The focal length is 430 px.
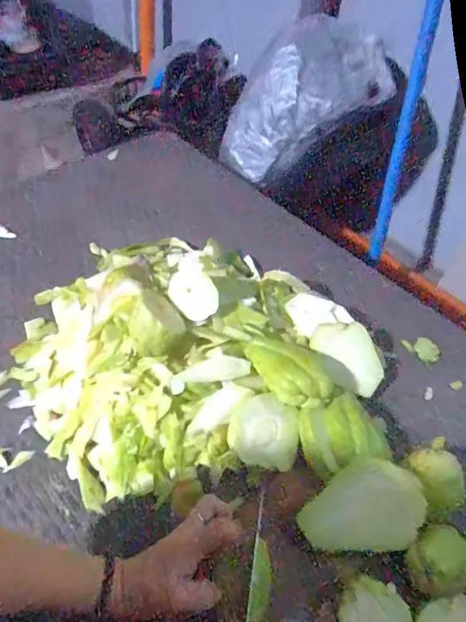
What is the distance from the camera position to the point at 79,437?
543 millimetres

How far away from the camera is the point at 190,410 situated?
0.549 m

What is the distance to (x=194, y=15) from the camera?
0.952 meters

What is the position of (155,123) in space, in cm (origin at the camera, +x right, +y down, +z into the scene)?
(-20.5, -49.3, 112.2)

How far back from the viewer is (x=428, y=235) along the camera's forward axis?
1275 millimetres

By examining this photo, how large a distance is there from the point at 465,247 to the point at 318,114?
0.630 metres

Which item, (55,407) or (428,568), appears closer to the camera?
(428,568)

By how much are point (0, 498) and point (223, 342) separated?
0.328 m

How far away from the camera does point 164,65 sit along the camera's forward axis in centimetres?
108.6

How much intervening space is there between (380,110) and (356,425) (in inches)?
28.67

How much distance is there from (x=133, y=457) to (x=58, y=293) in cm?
30.8

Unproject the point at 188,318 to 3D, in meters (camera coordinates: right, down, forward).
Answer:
(-0.061, 0.010, 0.584)

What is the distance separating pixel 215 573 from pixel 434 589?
0.691ft

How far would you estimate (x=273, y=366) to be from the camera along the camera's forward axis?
0.569 metres

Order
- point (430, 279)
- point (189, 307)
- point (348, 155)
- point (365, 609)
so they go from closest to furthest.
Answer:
point (365, 609) → point (189, 307) → point (348, 155) → point (430, 279)

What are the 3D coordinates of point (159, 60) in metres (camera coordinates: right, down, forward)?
(-0.191, -0.647, 1.101)

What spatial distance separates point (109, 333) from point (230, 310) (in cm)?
17.1

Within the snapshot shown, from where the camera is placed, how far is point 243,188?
3.626ft

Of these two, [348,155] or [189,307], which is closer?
[189,307]

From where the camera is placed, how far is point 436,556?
0.418 meters

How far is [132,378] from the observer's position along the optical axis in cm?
54.9

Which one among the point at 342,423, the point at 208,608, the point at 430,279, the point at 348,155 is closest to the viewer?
the point at 208,608

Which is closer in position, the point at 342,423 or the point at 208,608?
the point at 208,608
